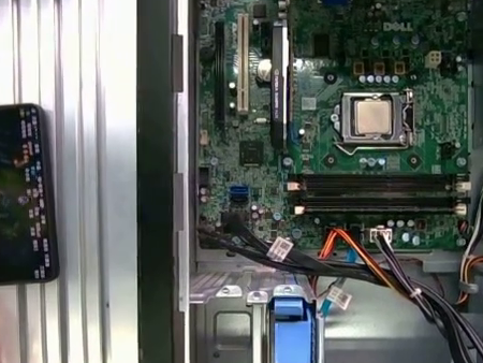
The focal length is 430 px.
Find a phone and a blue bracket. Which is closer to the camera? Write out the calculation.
Phone: pixel (3, 139), depth ≈ 38.8 cm
Blue bracket: pixel (294, 321), depth ≈ 24.6 cm
Comparison: 24.6 < 38.8
Closer to the camera: blue bracket
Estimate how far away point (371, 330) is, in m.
0.402
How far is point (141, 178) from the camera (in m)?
0.227
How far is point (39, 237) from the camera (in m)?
0.392
